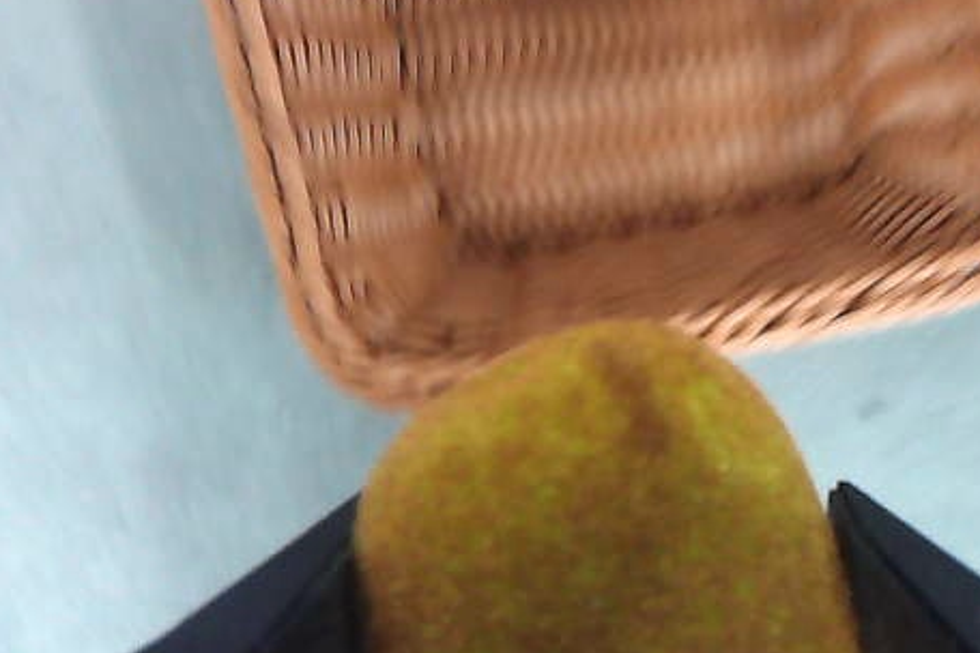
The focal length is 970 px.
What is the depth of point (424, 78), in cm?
29.1
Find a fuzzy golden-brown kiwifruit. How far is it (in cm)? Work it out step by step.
Location: (609, 570)
Endpoints: (357, 558), (837, 558)
Size in pixels = 837 - 357 = 480 px
Actual size ≈ 5.2 cm
Depth = focal length * actual size / size in pixels = 970 * 5.2 / 480 = 10.5 cm
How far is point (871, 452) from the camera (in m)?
0.309
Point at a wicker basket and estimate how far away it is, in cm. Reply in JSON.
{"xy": [617, 89], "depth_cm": 29.2}
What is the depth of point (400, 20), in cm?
29.0
